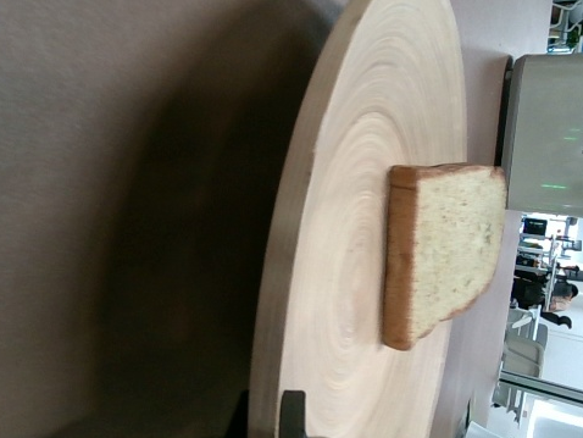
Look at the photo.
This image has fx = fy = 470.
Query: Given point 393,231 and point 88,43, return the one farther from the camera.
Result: Of the two, point 393,231 and point 88,43, the farther is point 393,231.
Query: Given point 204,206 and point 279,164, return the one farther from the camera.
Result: Of the two, point 204,206 and point 279,164, the farther is point 279,164.
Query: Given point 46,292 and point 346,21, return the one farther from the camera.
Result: Of the two, point 46,292 and point 346,21, the farther is point 346,21.
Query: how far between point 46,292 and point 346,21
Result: The direct distance between point 46,292 and point 346,21 works out to 0.120 m.
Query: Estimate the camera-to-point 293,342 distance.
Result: Measured from the camera, point 293,342 is 0.189 m away.
